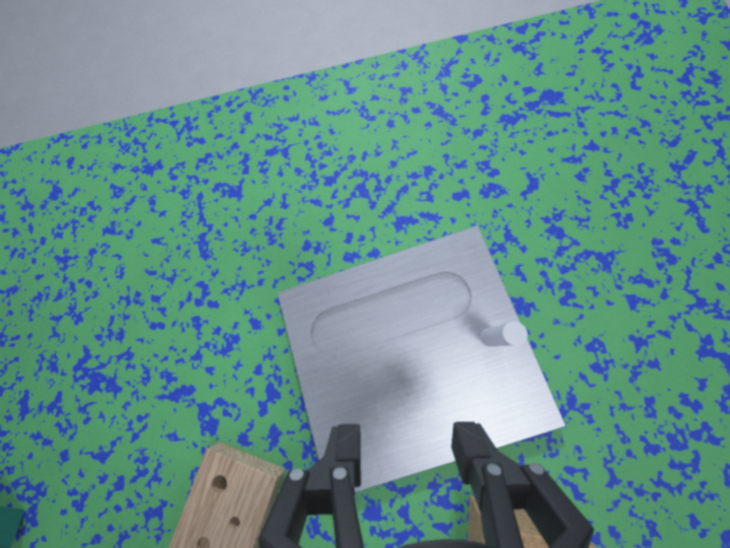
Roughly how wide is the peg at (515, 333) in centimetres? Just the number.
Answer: 1.4
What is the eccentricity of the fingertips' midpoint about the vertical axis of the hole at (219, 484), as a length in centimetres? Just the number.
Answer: 15.2
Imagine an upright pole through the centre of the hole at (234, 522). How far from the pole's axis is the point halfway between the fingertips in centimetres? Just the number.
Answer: 15.1
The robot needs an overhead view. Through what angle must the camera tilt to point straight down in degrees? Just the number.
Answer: 15
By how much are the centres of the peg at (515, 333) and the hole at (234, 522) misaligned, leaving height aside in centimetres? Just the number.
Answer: 23.4
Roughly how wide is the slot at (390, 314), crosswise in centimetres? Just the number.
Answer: 4.1
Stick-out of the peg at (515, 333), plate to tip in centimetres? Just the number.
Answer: 5.9
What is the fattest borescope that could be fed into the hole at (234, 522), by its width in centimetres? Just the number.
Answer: 0.8
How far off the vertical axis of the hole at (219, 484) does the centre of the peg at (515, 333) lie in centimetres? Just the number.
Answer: 23.4
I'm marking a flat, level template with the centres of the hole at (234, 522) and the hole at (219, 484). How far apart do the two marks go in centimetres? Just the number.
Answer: 2.8
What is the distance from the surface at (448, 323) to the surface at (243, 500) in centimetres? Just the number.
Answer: 20.3
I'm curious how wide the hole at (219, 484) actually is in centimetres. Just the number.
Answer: 1.2
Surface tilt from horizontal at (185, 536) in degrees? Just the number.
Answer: 0
